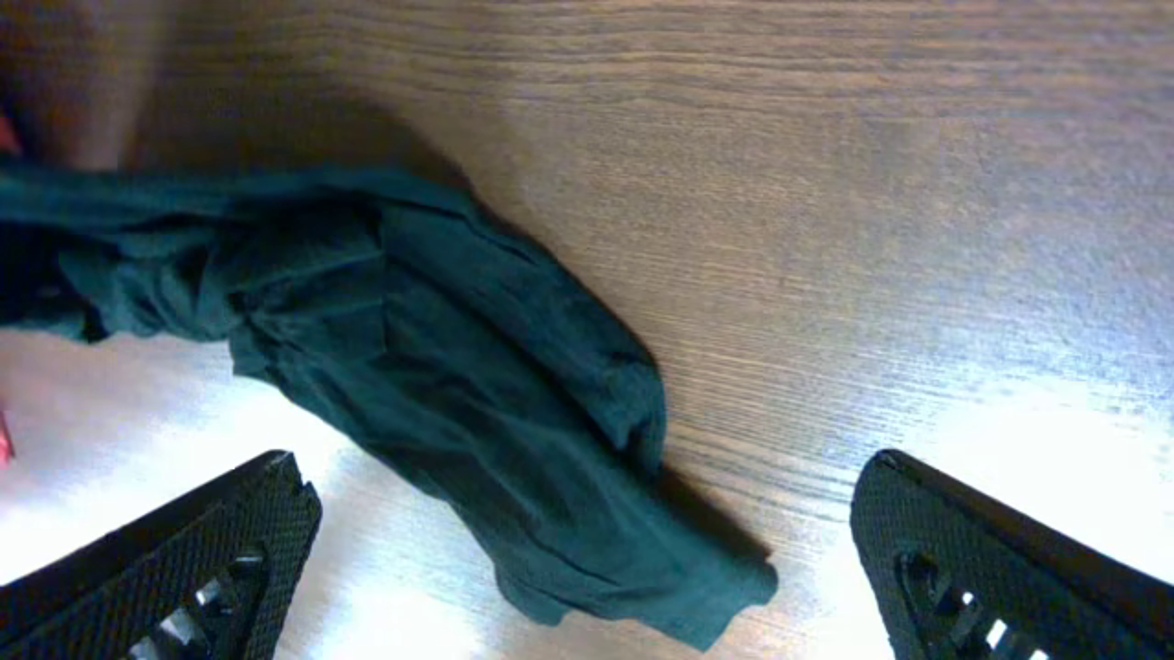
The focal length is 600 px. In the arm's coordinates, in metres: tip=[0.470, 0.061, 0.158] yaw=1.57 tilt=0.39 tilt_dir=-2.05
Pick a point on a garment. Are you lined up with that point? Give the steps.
Garment: at (386, 305)
Where the gripper would land: (722, 317)
Offset right in the picture ≈ -0.162 m
Offset up in the picture ≈ -0.005 m (measured parallel to the ground, though from here the point appears above the landing spot)
Picture right, in the arm's axes = (cos(yaw), sin(yaw)) = (cos(1.57), sin(1.57)) = (0.001, 1.000)
Picture up, in the arm's axes = (-sin(yaw), cos(yaw)) = (-1.000, 0.001)
Move = offset right × picture right + offset up × picture up = -0.162 × (0.001, 1.000) + (-0.005) × (-1.000, 0.001) = (0.005, -0.162) m
Goal = tip + move = (0.470, 0.061) + (0.005, -0.162) = (0.475, -0.101) m
Length of the move = √(0.005² + (-0.162)²) = 0.162 m
Lined up (within 0.02 m)? 0.162 ≥ 0.02, so no
